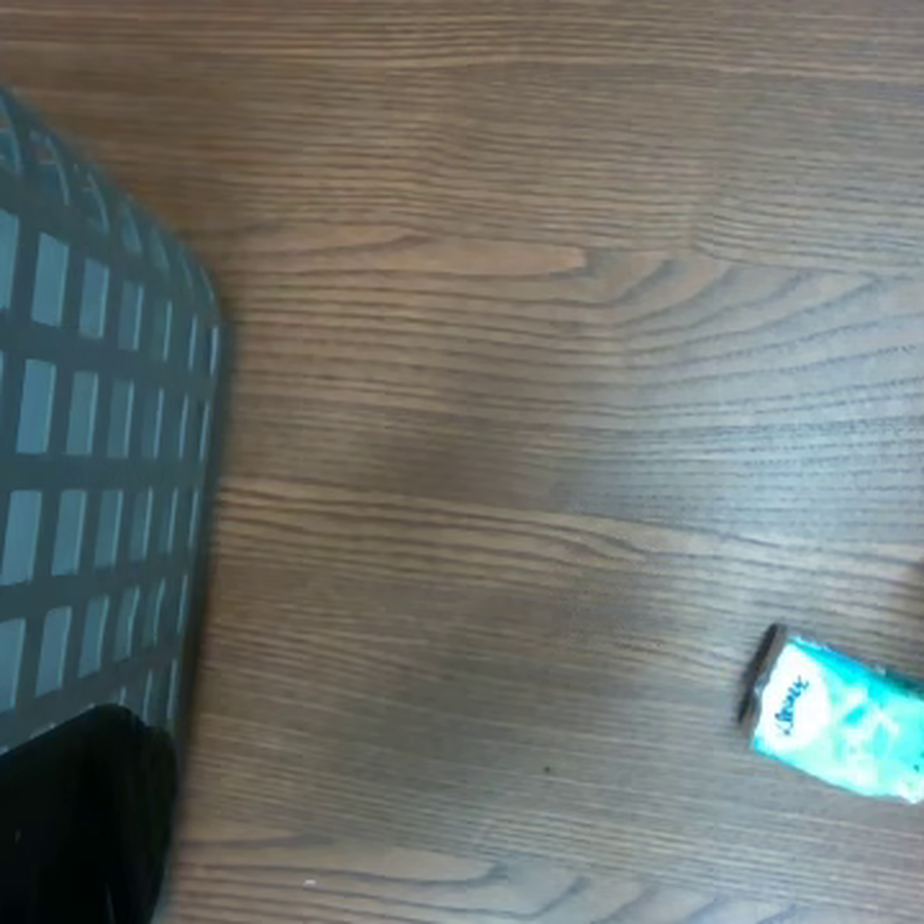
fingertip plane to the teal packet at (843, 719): 19.1 cm.
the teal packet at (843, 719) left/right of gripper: Right.
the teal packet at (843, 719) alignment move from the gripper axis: Right 12.0 cm, down 17.3 cm.
